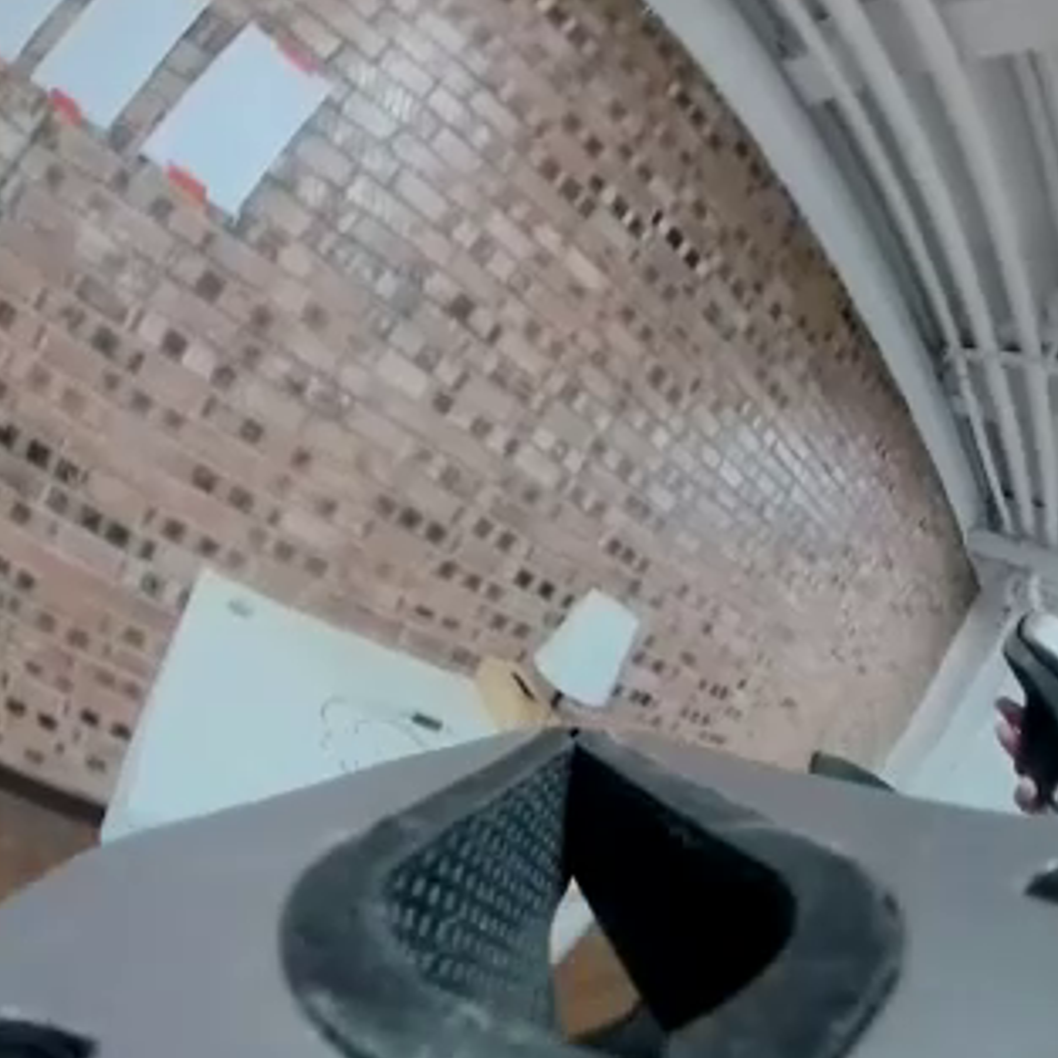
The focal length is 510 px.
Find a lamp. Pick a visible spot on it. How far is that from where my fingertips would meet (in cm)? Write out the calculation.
Where the fingertips would meet: at (599, 721), depth ~ 11.0 cm
Lamp: at (586, 657), depth ~ 92.0 cm
Ahead = object depth - fingertip depth = 92.0 - 11.0 = 81.0 cm
Right of the fingertips ~ 3.2 cm
Down from the fingertips ~ 26.4 cm
Straight-line distance = sqrt(ahead**2 + right**2 + down**2) = sqrt(81.0**2 + 3.2**2 + 26.4**2) = 85.3 cm
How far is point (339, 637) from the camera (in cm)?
101.0
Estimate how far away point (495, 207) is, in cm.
98.1
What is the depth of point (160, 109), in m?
0.639
